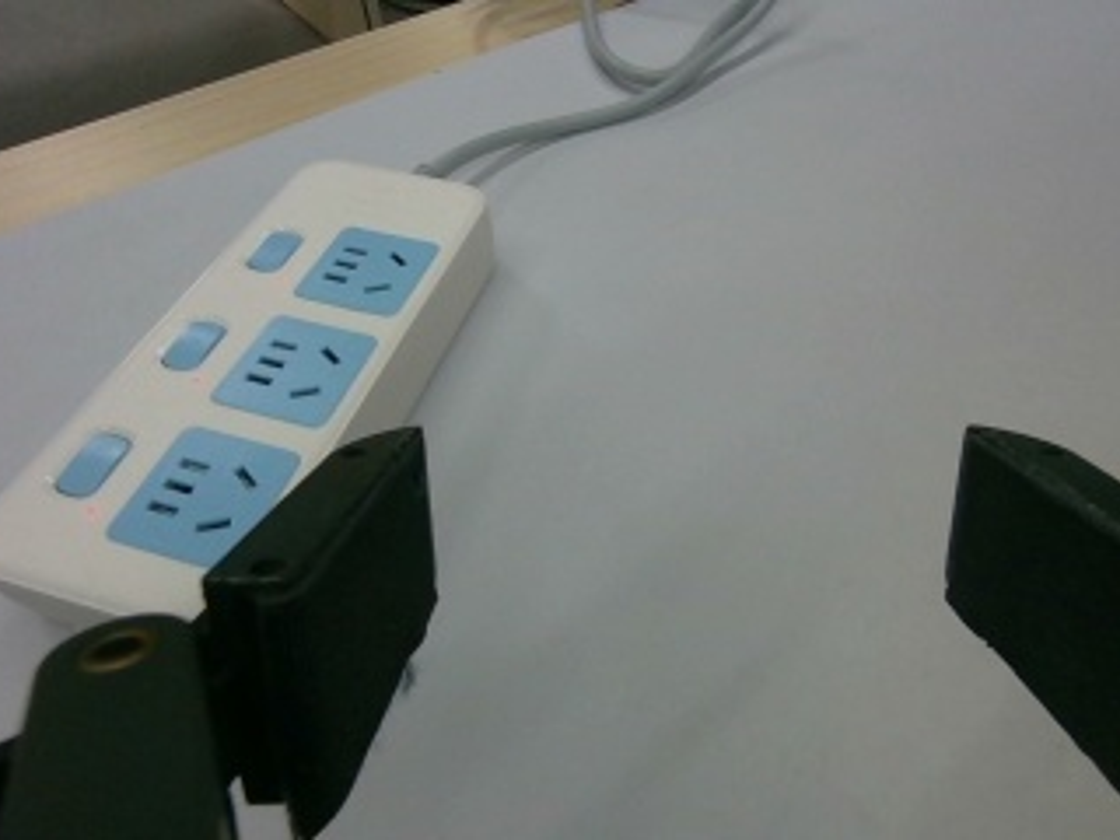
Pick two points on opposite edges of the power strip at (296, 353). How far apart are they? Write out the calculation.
True span: about 16.9 cm
Edge pixels: (56, 614), (455, 182)
Span in the image = sqrt((455 - 56)^2 + (614 - 182)^2) = 588 px
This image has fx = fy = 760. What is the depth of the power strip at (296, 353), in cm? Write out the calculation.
Depth = focal length * true span / span in the image = 760 * 16.9 / 588 = 21.8 cm
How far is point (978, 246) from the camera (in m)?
0.299
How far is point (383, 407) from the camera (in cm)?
21.4
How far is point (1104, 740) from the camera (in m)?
0.075
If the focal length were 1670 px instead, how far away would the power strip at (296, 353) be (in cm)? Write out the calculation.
Depth = focal length * true span / span in the image = 1670 * 16.9 / 588 = 48.0 cm
